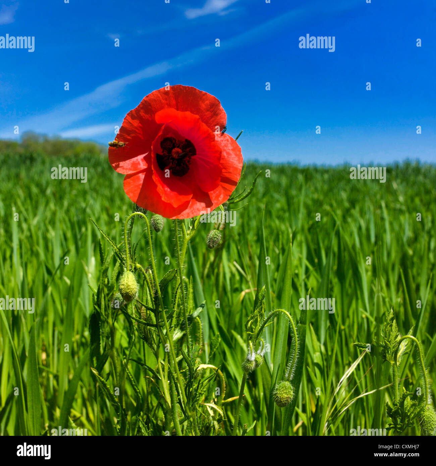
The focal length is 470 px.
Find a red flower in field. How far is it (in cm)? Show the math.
Location: (176, 153)
Opposite edges: (159, 89), (195, 214)
Size in the image = √((195 − 159)² + (214 − 89)²) = 130 px
Actual size ≈ 7.6 cm
Distance from the camera = focal length × actual size / size in the image = 470 × 7.6 / 130 = 27.5 cm
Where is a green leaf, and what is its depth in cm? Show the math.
Location: (33, 387)
Opposite edges: (33, 324), (34, 434)
Size in the image = √((34 − 33)² + (434 − 324)²) = 110 px
Actual size ≈ 8.4 cm
Distance from the camera = focal length × actual size / size in the image = 470 × 8.4 / 110 = 35.9 cm
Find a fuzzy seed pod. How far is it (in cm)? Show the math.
Location: (128, 286)
Opposite edges: (127, 271), (128, 301)
Size in the image = √((128 − 127)² + (301 − 271)²) = 30 px
Actual size ≈ 1.7 cm
Distance from the camera = focal length × actual size / size in the image = 470 × 1.7 / 30 = 26.6 cm
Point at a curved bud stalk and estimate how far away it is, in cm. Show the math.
Location: (251, 362)
Opposite edges: (235, 434), (284, 310)
Size in the image = √((284 − 235)² + (434 − 310)²) = 133 px
Actual size ≈ 8.1 cm
Distance from the camera = focal length × actual size / size in the image = 470 × 8.1 / 133 = 28.6 cm
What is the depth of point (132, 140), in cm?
27.7
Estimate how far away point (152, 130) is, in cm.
28.0
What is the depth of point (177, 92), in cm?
27.8
